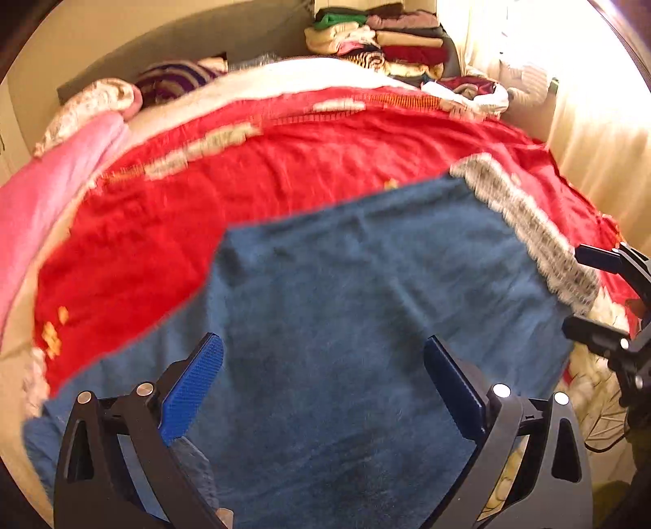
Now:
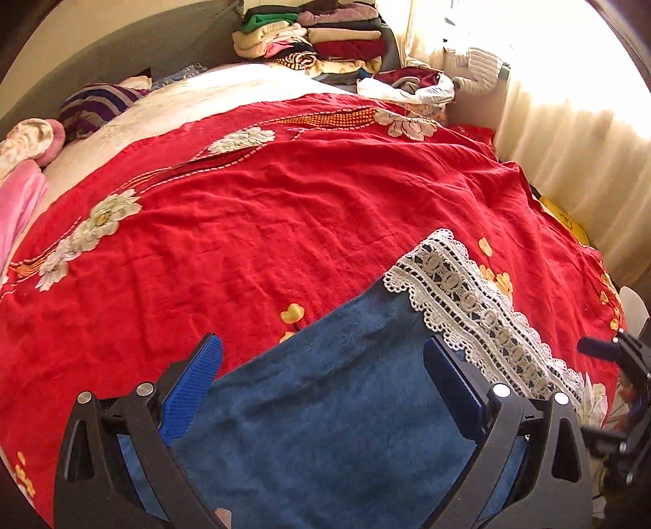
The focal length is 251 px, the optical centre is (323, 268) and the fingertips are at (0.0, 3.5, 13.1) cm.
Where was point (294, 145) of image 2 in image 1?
[382, 111]
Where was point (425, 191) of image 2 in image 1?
[475, 146]
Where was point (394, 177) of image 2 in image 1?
[454, 137]
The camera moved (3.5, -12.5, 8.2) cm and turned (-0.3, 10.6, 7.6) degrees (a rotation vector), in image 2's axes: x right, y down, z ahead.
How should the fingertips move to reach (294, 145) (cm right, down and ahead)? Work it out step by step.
In image 1: (382, 111)
Lens distortion: too large to triangulate
Depth ≈ 28.8 cm
Right of the camera ≈ -3.7 cm
Down from the camera ≈ -15.5 cm
Offset = (right, down, depth) − fingertips = (-3.7, -15.5, 28.8) − (0.0, 3.5, 13.1) = (-3.7, -19.0, 15.7) cm
Would closing now pinch that exact spot? no
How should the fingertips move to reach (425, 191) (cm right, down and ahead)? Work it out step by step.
In image 1: (475, 146)
Lens distortion: too large to triangulate
Depth ≈ 23.4 cm
Right of the camera ≈ 10.5 cm
Down from the camera ≈ -7.9 cm
Offset = (right, down, depth) − fingertips = (10.5, -7.9, 23.4) − (0.0, 3.5, 13.1) = (10.5, -11.4, 10.3) cm
Would closing now pinch that exact spot? no
